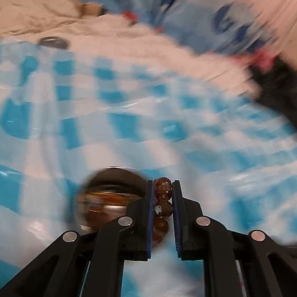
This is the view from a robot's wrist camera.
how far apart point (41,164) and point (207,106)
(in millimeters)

Around 423 mm, point to point.

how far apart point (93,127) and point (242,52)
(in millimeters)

Around 1308 mm, point to point.

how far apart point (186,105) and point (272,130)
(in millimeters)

Around 427 mm, point to point.

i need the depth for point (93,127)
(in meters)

Around 0.260 m.

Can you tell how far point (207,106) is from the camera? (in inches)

Roughly 18.4 in from the viewpoint.

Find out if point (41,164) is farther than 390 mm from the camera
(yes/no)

No

